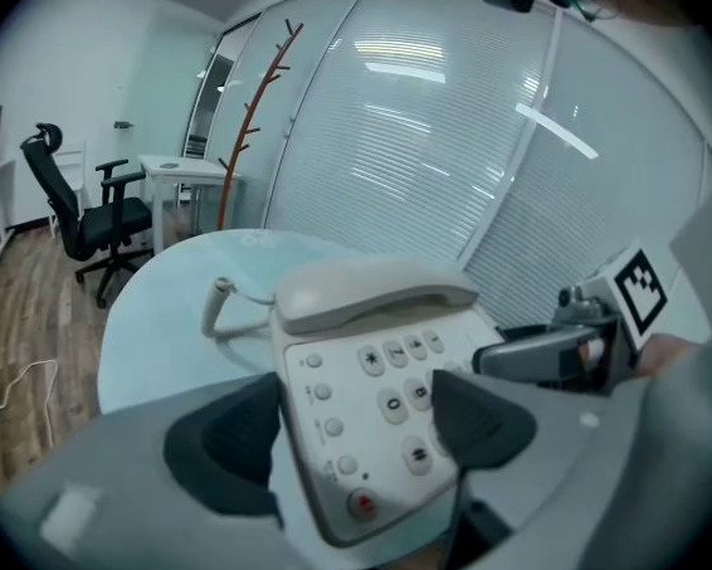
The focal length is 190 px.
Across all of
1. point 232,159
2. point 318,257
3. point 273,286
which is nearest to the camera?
point 273,286

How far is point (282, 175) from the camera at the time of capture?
38.54 inches

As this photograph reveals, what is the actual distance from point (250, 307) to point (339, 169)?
2.711 ft

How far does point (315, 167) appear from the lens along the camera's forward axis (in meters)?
0.89

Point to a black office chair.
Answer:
[118,219]

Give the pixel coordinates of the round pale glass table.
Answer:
[156, 315]

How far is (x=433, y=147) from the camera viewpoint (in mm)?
653

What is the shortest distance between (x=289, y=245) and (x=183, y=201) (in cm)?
300.9

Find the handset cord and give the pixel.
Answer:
[214,302]

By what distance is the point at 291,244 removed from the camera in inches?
22.59

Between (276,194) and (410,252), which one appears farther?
(276,194)

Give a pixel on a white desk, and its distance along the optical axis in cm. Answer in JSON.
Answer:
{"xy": [188, 170], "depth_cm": 77.0}

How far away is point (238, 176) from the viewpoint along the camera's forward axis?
1.07 metres

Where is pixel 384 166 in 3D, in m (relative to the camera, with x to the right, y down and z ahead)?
(0.128, -0.524, 0.756)

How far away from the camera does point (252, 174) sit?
1071 millimetres

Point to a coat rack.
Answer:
(257, 101)

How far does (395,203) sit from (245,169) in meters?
1.09

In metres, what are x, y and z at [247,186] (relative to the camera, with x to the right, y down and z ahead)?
(-0.753, -0.685, 1.117)

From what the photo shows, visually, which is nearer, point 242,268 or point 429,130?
point 242,268

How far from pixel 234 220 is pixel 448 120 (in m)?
1.49

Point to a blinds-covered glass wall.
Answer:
(471, 151)

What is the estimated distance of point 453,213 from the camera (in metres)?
0.70

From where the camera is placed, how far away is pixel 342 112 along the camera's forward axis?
74.3 centimetres
